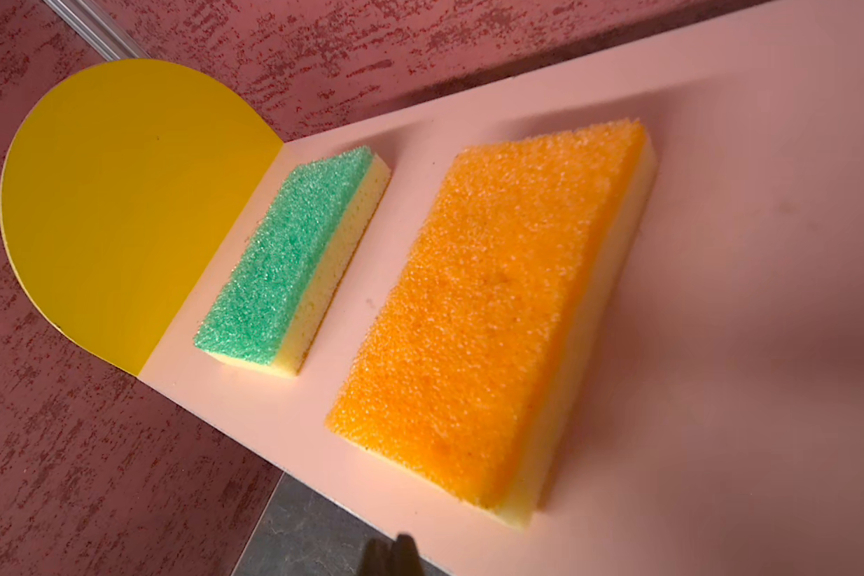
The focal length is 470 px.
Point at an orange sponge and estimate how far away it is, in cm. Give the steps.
Location: (489, 318)
Opposite edges: (424, 479), (593, 125)
Size in the image = √((593 - 424)² + (479 - 125)²) = 392 px
Real size ≈ 11.7 cm
Depth = focal length · real size / size in the image = 470 · 11.7 / 392 = 14.0 cm
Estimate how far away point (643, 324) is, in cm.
13.2
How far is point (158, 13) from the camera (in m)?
0.535
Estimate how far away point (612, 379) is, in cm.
12.9
